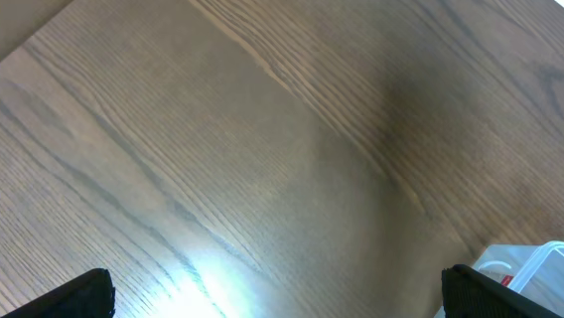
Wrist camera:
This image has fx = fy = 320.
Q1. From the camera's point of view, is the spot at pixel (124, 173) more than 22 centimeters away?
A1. Yes

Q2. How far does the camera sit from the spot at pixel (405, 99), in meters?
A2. Approximately 0.409 meters.

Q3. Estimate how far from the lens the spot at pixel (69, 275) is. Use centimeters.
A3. The depth is 36.3 centimeters.

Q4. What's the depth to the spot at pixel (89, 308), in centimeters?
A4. It's roughly 8.3 centimeters from the lens.

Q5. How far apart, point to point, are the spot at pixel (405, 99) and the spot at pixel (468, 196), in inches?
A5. Approximately 5.6 inches.

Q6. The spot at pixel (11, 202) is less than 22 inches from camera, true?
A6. Yes

